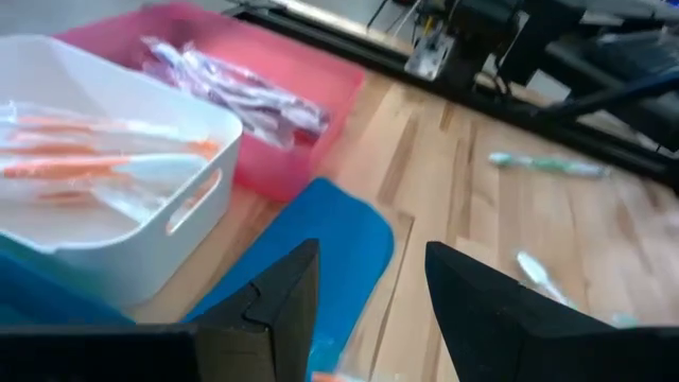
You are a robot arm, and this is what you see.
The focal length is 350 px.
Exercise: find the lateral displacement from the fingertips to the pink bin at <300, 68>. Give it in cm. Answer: left 6.1cm
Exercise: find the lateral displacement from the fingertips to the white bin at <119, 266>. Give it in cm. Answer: left 12.8cm
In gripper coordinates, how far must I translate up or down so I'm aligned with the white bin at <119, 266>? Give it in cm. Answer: down 4.2cm
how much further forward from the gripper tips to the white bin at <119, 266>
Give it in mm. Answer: 60mm
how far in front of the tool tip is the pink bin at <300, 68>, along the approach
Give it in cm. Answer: 34.0cm
